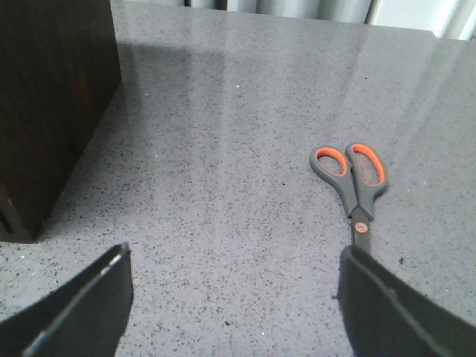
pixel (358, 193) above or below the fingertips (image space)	Above.
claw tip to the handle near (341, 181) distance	26.8 cm.
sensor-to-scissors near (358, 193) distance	35.7 cm.
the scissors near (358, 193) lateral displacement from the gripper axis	11.7 cm to the right.
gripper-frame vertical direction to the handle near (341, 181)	Down.
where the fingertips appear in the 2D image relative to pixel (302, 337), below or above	Above.
